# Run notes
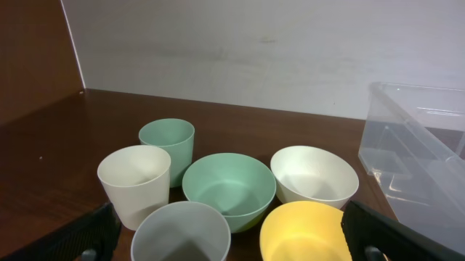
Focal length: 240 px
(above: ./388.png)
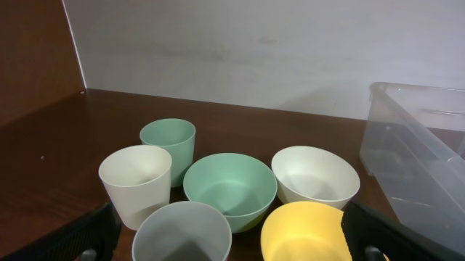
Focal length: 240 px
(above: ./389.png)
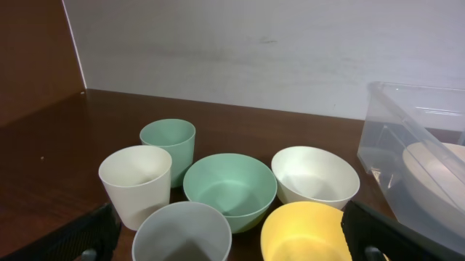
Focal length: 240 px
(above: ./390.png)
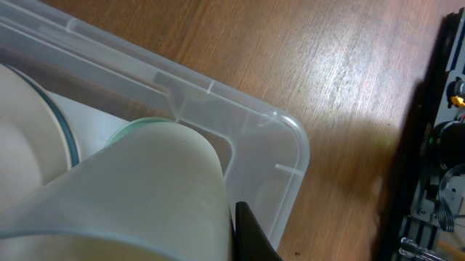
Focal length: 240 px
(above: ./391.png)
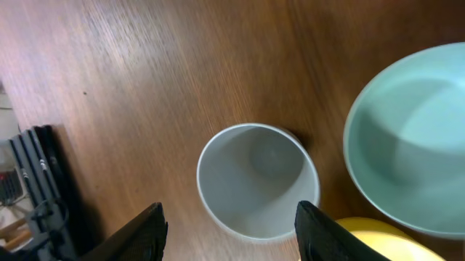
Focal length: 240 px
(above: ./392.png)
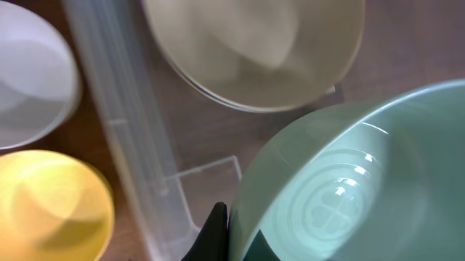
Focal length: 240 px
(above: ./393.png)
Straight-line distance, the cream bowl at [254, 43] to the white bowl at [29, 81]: 23.1 centimetres.
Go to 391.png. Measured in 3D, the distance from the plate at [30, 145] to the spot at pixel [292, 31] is 30.4 centimetres.
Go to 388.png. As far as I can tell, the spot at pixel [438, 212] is 23.8 centimetres from the camera.
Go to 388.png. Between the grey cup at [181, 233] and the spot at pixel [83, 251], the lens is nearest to the spot at pixel [83, 251].
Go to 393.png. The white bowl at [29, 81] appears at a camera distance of 23.2 centimetres.
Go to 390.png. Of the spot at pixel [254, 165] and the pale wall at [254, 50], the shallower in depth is the spot at pixel [254, 165].
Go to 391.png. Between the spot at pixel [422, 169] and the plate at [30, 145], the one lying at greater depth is the spot at pixel [422, 169].
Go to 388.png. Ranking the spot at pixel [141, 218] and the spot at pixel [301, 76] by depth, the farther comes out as the spot at pixel [301, 76].
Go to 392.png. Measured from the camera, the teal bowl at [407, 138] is 19.0 centimetres away.
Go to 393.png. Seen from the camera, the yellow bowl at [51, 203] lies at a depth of 23.6 centimetres.
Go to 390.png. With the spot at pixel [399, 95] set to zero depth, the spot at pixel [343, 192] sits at -7.9 centimetres.
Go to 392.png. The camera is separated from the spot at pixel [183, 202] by 26.4 centimetres.
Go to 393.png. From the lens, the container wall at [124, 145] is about 25.2 centimetres away.
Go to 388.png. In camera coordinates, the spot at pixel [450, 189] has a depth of 22.1 centimetres.
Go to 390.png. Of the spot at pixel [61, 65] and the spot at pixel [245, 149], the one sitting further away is the spot at pixel [61, 65].
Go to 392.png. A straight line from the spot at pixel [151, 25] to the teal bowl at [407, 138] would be 26.5 centimetres long.
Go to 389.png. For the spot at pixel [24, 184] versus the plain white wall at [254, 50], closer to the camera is the spot at pixel [24, 184].
